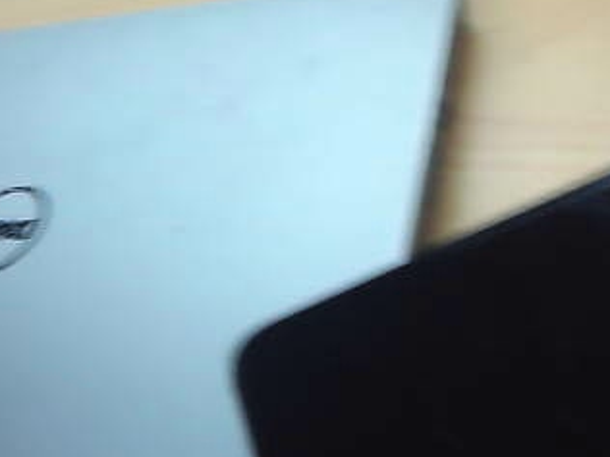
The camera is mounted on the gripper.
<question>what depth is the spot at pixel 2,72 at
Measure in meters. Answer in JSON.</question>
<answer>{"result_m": 0.397}</answer>
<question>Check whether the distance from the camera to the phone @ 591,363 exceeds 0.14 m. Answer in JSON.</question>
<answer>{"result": true}</answer>
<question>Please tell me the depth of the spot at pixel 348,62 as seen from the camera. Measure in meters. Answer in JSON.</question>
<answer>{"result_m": 0.315}</answer>
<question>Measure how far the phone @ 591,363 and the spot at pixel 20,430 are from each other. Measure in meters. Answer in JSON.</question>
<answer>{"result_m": 0.170}</answer>
